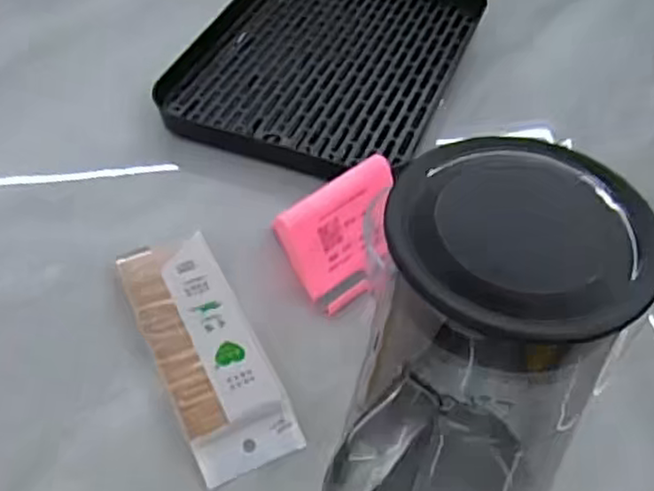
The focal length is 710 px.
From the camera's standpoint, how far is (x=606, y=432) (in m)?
0.43

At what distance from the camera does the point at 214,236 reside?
51.9cm

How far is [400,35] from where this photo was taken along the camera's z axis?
2.318ft

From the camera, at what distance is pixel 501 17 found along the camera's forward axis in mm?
744

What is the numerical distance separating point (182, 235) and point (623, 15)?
0.54 meters

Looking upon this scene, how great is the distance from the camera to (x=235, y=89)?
636 millimetres

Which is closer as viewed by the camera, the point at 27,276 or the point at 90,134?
the point at 27,276

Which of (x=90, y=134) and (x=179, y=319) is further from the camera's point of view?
(x=90, y=134)

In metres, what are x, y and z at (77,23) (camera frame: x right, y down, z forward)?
(-0.249, -0.221, 0.692)

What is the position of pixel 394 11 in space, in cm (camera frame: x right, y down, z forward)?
(7.1, -24.5, 73.4)

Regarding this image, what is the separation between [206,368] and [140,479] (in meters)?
0.08

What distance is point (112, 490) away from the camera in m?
0.41

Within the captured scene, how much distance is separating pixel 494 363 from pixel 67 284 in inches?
13.91

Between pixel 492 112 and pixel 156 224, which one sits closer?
pixel 156 224

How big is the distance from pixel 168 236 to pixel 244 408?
15.3 cm

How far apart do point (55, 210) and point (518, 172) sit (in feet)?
1.36

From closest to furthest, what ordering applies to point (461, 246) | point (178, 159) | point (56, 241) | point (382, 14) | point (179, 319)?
point (461, 246) → point (179, 319) → point (56, 241) → point (178, 159) → point (382, 14)

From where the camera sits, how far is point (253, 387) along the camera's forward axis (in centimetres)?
44.1

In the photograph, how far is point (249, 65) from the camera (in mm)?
659

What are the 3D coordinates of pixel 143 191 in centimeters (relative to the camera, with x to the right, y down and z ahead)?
(-14.5, -4.2, 55.1)

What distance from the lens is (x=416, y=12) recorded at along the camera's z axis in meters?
0.73

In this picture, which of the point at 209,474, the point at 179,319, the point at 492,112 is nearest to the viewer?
the point at 209,474

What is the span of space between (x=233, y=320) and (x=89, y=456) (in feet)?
0.40
